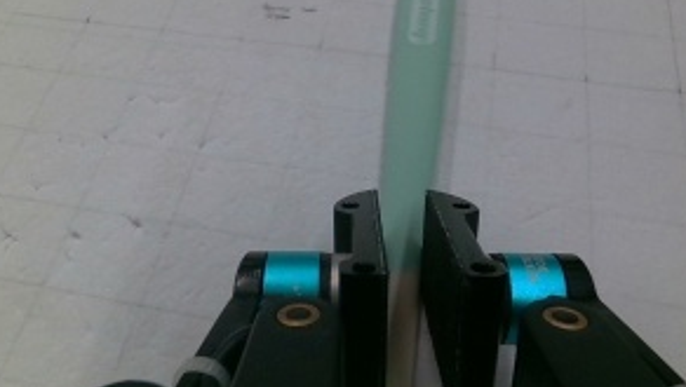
1. The mint-green handle at (417,80) to pixel (330,273), how far?
7.0 cm
2. Tell me the distance from the viewpoint to pixel (311,12).
15.2 cm
3. From where this photo was taken, how far away is pixel (330,273)?
7.8 cm
4. How far into the scene is the mint-green handle at (417,80), counting from the camera?
13.1 cm
5. Let me know whether pixel (226,193) is farther from the camera than 8 cm.
Yes
6. does the camera sit more than 5.8 cm from pixel (393,118)
Yes
